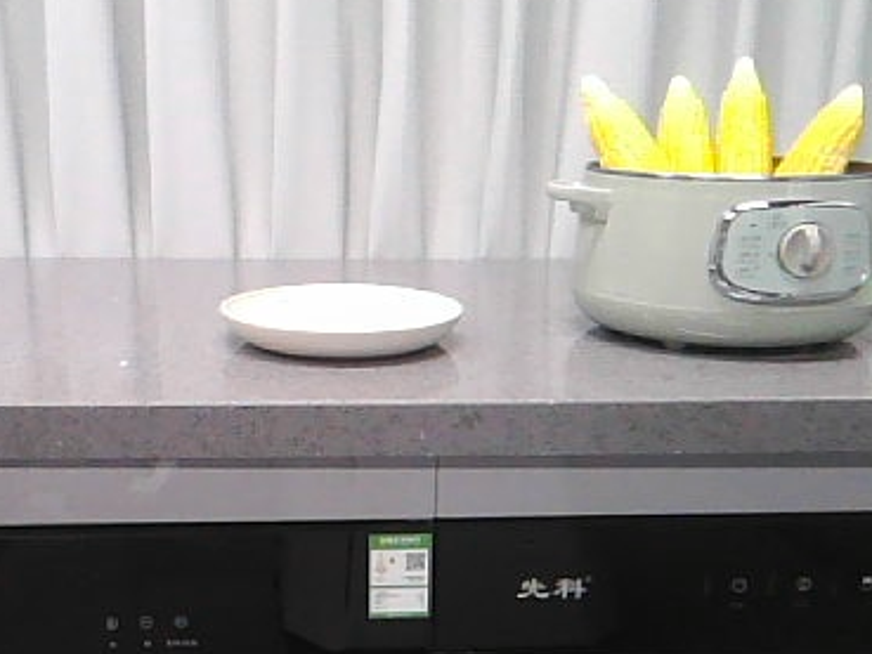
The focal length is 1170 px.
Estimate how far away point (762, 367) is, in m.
0.864
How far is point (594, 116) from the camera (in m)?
0.970
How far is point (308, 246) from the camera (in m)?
1.382
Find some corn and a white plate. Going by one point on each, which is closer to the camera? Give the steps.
Corn: pixel (823, 147), depth ≈ 96.0 cm
White plate: pixel (402, 329), depth ≈ 86.7 cm
Comparison: 86.7 < 96.0
Closer to the camera: white plate
